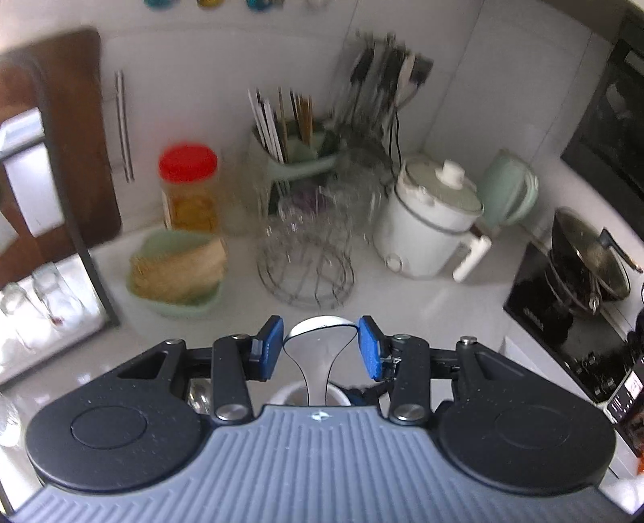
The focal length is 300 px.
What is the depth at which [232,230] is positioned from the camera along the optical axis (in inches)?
20.85

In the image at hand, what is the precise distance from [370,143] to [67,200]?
581 mm

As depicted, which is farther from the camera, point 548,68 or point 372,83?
point 548,68

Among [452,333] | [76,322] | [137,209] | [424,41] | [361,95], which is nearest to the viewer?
[76,322]

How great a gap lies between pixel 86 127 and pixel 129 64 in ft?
0.336

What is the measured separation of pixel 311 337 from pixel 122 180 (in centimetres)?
42.0

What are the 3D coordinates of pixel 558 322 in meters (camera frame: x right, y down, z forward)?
(0.615, 0.180, 0.591)

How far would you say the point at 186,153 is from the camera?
0.400 meters

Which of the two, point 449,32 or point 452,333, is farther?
point 449,32

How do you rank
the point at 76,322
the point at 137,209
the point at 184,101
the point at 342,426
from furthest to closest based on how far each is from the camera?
1. the point at 137,209
2. the point at 184,101
3. the point at 76,322
4. the point at 342,426

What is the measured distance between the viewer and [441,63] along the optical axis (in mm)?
780

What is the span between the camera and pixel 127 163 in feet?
1.082

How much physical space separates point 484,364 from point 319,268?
1.484ft

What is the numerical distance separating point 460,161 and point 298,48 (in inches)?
31.16

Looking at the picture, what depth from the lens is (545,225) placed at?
2.822 ft

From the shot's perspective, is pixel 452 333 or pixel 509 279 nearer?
pixel 452 333

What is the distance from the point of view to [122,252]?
1.442 feet

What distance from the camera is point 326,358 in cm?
15.3

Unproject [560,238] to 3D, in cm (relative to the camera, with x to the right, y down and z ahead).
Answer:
(59.3, -3.5, 57.8)

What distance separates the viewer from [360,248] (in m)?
0.603

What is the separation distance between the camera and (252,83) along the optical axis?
444 mm

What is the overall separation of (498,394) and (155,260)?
430 millimetres

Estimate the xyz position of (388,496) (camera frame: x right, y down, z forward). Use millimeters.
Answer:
(11, 41, 37)
